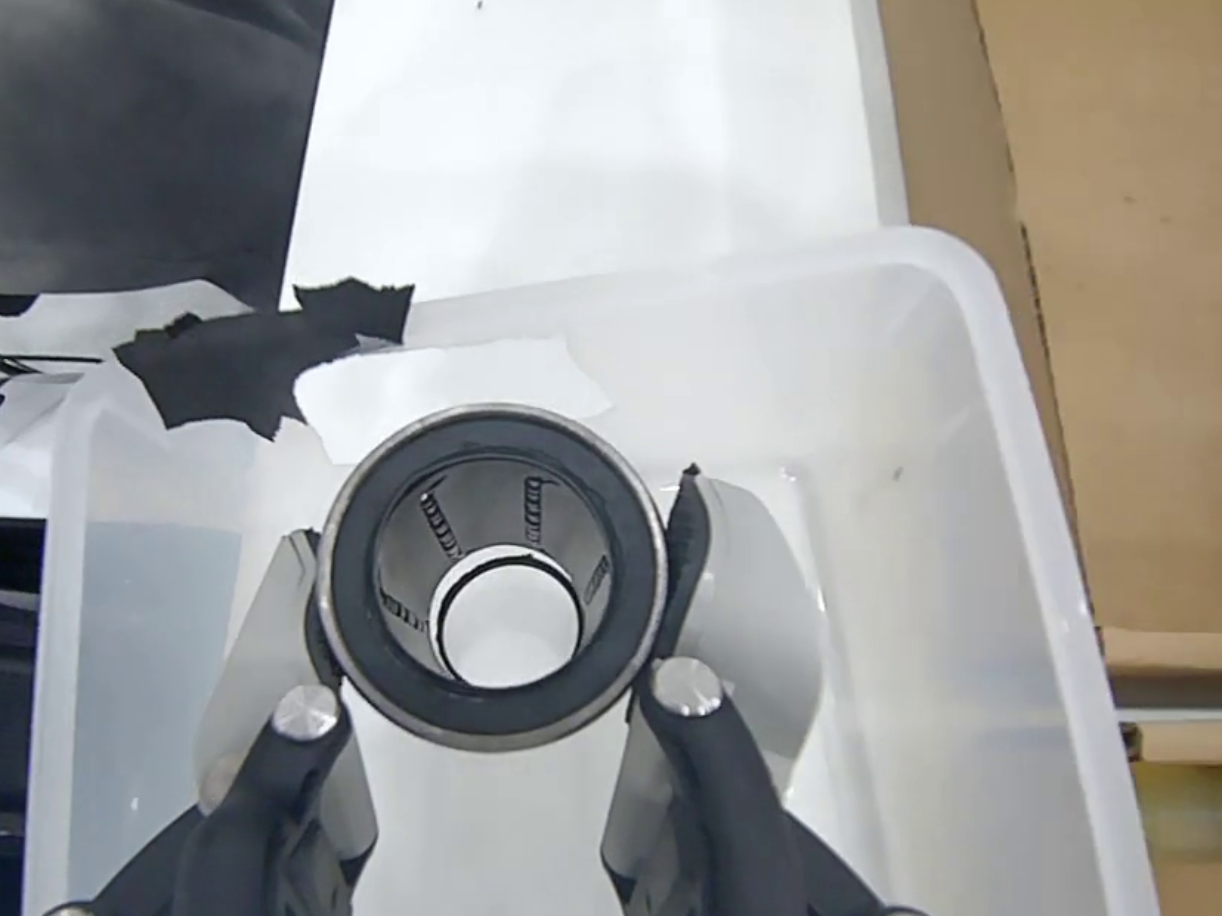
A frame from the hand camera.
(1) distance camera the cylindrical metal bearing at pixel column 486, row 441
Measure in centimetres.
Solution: ~10.8 cm
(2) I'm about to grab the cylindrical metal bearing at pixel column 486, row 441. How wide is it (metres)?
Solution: ~0.050 m
